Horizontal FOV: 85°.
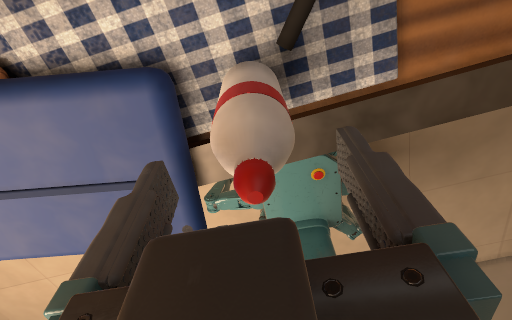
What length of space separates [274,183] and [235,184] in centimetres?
2.0

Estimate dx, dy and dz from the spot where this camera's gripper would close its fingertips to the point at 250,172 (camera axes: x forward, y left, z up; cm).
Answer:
(-2.1, 0.1, -0.3)

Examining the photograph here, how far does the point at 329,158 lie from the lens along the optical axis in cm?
90.1

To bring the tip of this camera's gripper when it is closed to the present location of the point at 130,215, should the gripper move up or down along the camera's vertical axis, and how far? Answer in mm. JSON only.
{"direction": "down", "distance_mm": 20}

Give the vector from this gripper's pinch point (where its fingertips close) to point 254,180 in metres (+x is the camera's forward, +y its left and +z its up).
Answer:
(-0.024, -0.001, -0.007)

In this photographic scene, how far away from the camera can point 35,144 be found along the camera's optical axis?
0.849 ft

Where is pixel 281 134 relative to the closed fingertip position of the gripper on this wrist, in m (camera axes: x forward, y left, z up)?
(0.006, -0.017, 0.018)

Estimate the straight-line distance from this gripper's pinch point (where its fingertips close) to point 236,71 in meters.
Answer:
0.11

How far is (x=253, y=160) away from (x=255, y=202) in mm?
22

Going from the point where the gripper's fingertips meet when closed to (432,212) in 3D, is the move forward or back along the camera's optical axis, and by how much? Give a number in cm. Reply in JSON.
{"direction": "back", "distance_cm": 7.0}

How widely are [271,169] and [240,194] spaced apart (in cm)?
2.1

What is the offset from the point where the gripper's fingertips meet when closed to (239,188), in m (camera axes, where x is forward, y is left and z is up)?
(-0.021, 0.006, -0.011)

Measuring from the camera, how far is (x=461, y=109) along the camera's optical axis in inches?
11.17

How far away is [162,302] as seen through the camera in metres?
0.04

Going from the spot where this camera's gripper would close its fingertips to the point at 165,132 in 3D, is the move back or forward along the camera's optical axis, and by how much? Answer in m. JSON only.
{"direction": "forward", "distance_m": 0.100}

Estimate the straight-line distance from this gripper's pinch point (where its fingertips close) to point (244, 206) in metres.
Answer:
0.89

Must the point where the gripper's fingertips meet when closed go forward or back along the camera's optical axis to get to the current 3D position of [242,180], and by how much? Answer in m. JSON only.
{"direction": "back", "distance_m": 0.022}

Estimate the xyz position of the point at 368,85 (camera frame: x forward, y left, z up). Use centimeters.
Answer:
(27.2, -10.9, 7.2)

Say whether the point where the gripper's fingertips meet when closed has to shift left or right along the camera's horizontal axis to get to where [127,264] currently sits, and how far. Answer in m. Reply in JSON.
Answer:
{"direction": "left", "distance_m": 0.044}

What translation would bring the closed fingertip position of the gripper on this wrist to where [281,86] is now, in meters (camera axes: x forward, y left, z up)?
(0.111, -0.027, 0.074)
